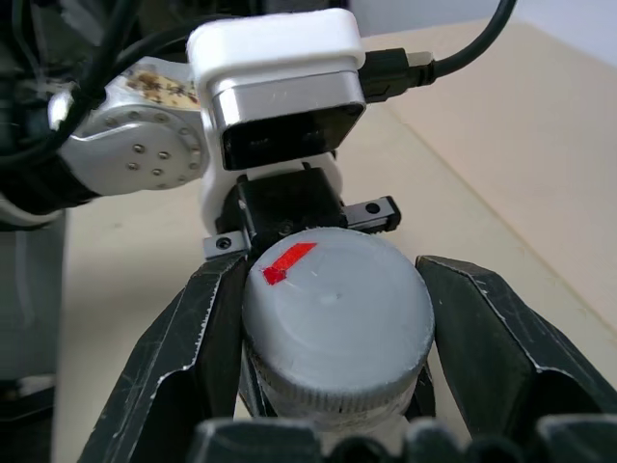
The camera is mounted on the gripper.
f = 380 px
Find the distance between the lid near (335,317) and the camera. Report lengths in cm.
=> Approximately 8.7 cm.
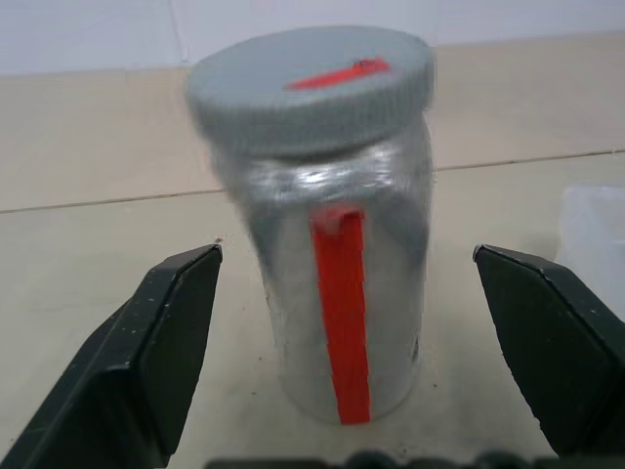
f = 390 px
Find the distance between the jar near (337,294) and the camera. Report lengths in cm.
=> Approximately 8.8 cm.
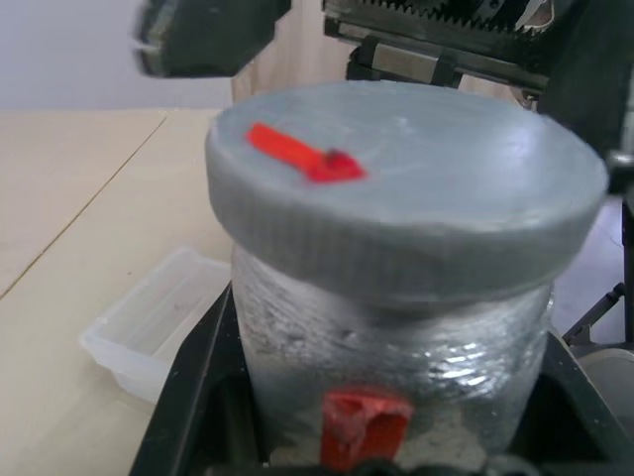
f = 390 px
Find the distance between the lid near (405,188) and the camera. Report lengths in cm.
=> Approximately 5.3 cm.
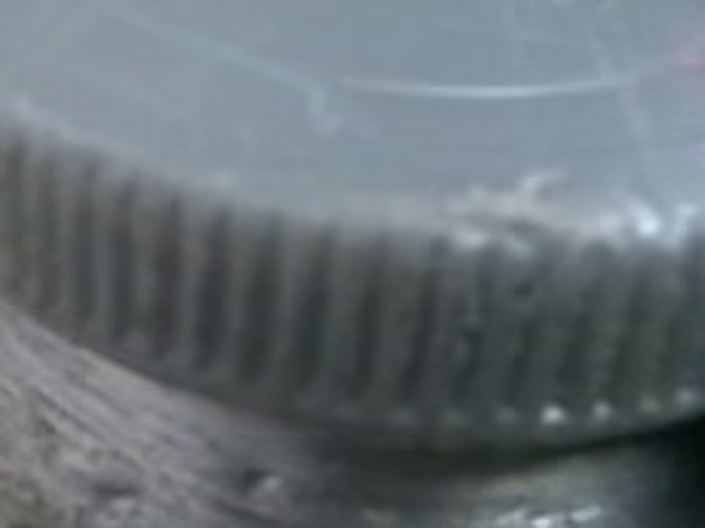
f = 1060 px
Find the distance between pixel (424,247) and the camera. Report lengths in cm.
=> Approximately 5.2 cm.
